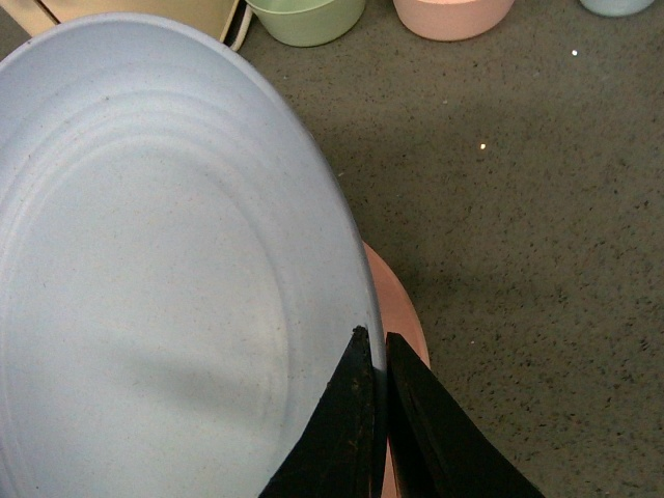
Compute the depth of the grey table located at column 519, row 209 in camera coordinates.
Looks like 266 millimeters.
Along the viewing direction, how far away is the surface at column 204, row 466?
Roughly 135 millimeters.
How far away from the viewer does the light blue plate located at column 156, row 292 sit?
The camera is 144 millimeters from the light blue plate located at column 156, row 292.
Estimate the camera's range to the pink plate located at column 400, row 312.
Estimated at 225 millimeters.
